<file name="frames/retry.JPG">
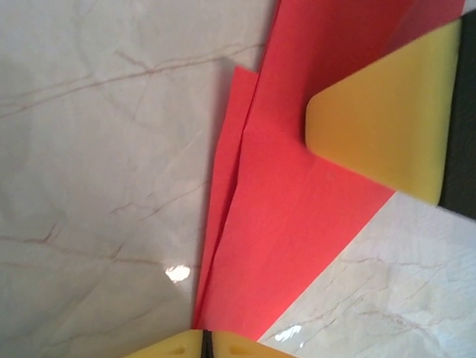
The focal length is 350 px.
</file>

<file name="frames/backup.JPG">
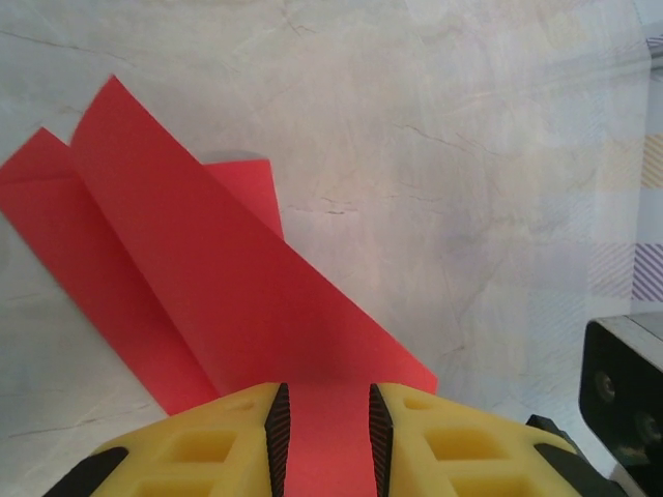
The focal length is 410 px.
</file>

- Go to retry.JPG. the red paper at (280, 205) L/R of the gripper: right
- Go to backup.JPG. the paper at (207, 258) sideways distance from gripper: 0.03 m to the left
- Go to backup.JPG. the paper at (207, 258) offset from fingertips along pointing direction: 0.03 m
